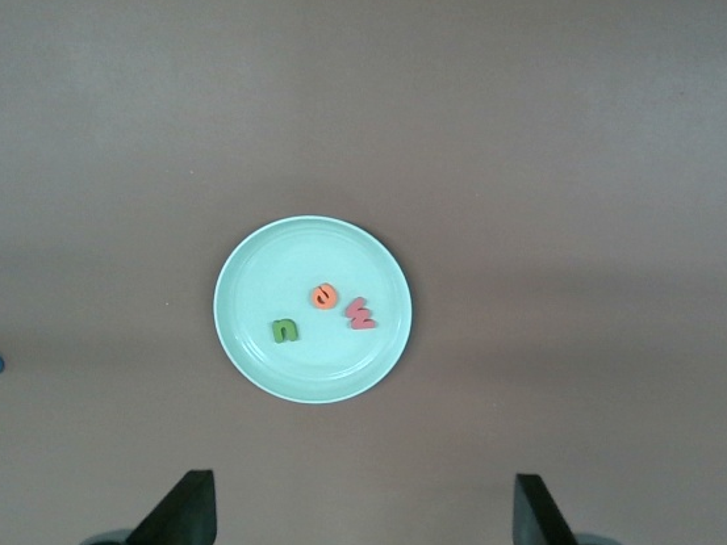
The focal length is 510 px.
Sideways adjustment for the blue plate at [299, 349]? 0.096 m left
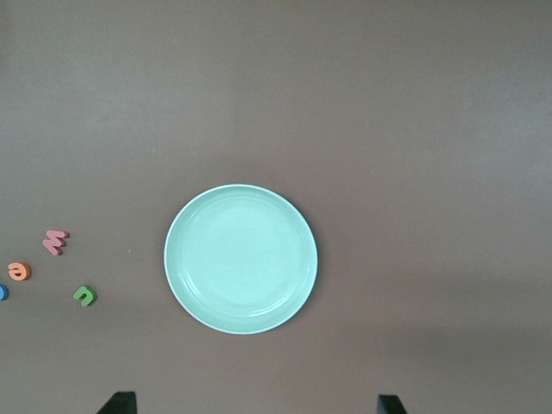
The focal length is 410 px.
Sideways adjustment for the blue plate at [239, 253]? 0.050 m left
